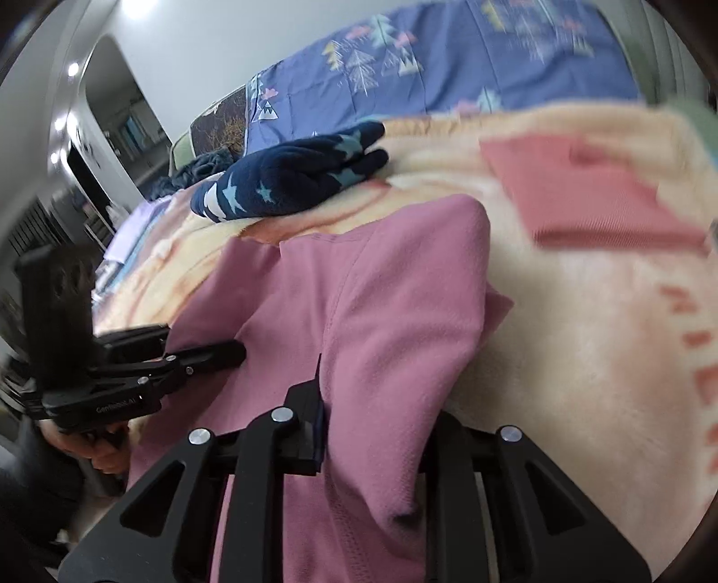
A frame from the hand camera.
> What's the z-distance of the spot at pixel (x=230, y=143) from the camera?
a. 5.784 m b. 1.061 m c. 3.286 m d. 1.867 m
b
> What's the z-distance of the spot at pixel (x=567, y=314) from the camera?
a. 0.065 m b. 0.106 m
b
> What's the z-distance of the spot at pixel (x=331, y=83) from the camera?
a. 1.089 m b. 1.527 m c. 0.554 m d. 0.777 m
d
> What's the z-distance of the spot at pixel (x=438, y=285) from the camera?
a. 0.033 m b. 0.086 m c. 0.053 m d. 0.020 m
b
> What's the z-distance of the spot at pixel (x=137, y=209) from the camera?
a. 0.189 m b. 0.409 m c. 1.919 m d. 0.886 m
d
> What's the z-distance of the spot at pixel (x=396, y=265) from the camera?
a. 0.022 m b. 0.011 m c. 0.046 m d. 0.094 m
d
